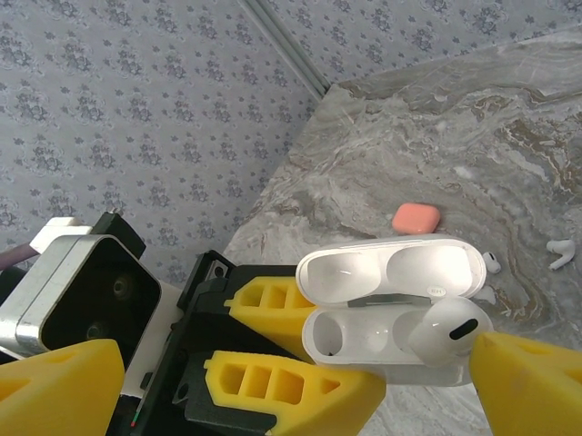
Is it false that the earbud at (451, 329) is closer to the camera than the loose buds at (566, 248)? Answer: No
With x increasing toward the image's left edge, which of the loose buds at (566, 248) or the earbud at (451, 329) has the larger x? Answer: The earbud
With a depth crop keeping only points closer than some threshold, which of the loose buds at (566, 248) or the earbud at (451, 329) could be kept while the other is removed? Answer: The earbud
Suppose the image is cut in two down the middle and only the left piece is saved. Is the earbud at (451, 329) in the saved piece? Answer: No
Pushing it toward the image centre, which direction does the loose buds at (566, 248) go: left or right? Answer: Left
